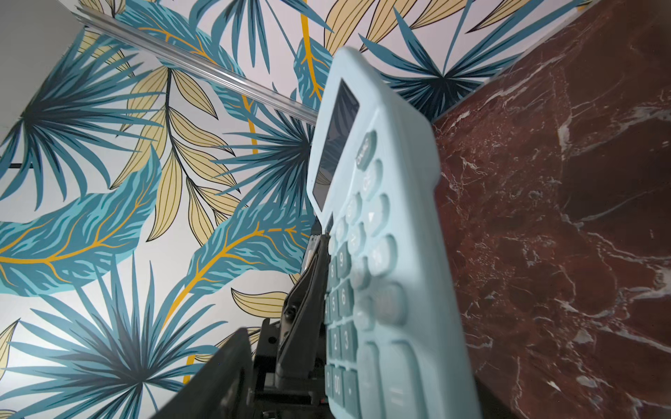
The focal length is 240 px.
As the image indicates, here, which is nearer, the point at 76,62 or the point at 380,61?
the point at 380,61

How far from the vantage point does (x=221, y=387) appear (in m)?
0.07

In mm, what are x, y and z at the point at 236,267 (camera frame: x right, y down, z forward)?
(-258, 159, 650)

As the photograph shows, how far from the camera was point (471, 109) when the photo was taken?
45.0 cm

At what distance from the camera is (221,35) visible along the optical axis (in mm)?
580

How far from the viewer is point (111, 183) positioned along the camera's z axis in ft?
1.95

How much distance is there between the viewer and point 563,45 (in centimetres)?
31.0

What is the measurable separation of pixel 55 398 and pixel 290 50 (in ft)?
2.97

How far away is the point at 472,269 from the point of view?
1.100 ft

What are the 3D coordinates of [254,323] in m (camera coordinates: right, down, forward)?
(-0.207, 0.301, 0.644)

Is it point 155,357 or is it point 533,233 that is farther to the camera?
point 155,357

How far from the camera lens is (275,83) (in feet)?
2.24

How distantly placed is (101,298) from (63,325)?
0.09 meters

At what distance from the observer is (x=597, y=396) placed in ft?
0.62

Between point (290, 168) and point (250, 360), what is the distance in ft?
2.15

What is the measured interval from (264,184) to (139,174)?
0.31 metres

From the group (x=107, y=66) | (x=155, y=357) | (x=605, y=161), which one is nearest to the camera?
(x=605, y=161)

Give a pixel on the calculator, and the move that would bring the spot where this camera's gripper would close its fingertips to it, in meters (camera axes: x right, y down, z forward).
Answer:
(377, 254), offset (0.014, -0.037, -0.026)
